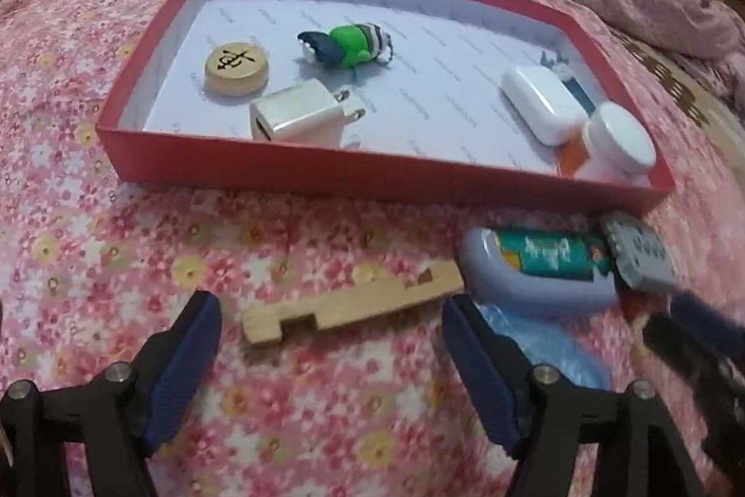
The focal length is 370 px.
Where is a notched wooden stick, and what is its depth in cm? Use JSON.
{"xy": [354, 311], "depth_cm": 11.4}
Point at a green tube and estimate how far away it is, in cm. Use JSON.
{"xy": [539, 265], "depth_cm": 12.9}
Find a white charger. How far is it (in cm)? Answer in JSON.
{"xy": [300, 118], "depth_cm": 12.9}
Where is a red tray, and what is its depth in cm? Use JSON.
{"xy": [381, 174], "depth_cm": 12.7}
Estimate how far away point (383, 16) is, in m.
0.223
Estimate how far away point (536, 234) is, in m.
0.138
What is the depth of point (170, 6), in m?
0.163
